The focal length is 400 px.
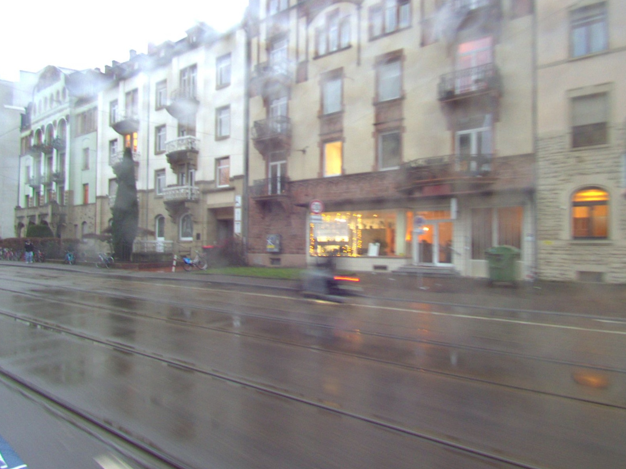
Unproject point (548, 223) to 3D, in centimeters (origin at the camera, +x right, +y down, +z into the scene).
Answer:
(938, -42, 1620)

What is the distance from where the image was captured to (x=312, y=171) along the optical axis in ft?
75.4

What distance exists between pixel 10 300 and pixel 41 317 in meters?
3.31

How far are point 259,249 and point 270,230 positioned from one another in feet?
4.78

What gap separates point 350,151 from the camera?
21568mm

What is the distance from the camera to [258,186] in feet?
82.4

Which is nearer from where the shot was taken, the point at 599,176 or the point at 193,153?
the point at 599,176

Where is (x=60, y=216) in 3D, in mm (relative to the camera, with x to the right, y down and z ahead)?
(-25287, -1711, 39462)

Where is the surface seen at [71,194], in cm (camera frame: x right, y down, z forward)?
(-2466, -392, 4021)

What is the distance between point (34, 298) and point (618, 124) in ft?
66.1

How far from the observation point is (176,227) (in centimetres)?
2975

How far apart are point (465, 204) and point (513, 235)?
2304mm

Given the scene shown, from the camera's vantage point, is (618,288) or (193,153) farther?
(193,153)

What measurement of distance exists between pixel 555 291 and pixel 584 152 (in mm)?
5994

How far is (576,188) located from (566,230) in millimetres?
1644

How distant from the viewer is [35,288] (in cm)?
1320

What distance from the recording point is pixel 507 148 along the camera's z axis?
1717 centimetres

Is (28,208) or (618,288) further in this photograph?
(28,208)

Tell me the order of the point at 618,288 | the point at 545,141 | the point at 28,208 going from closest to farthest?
the point at 618,288 < the point at 545,141 < the point at 28,208

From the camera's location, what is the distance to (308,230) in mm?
22995

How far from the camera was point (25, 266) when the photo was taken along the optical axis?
27313 millimetres

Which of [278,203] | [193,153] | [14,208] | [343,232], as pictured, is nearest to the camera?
[343,232]

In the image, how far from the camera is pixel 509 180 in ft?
55.8
